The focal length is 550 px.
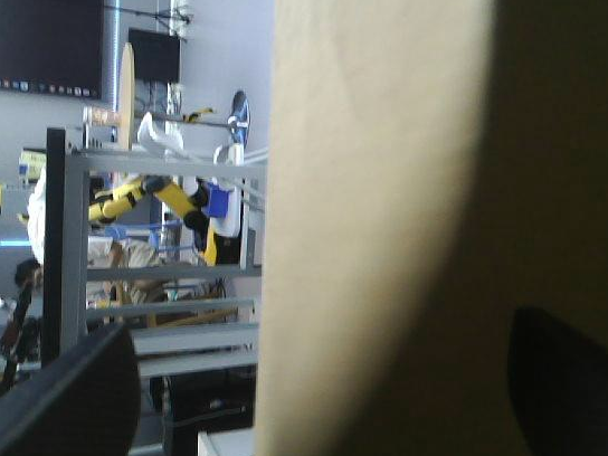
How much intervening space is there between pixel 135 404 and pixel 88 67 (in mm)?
4656

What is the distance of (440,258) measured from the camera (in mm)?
120

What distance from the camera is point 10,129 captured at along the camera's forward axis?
4156 millimetres

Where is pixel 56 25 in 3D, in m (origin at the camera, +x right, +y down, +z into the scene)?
(-1.842, -1.516, 4.151)

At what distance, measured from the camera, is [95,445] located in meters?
0.102

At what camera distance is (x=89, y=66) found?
429.5 cm

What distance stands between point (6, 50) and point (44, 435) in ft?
15.337

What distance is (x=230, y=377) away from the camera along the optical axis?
294.0cm

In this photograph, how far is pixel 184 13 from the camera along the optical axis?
14.539 feet

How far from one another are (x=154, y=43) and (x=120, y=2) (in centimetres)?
46.2

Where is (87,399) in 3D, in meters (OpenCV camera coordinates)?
(-0.038, 0.030, 0.099)

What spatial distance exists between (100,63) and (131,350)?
466.5 centimetres

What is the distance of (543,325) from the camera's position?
10.6cm

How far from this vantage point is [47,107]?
4.242m

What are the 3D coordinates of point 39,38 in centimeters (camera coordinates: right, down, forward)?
(-194.9, -140.3, 412.1)

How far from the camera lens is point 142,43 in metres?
4.166

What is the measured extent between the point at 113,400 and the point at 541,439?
8.2cm
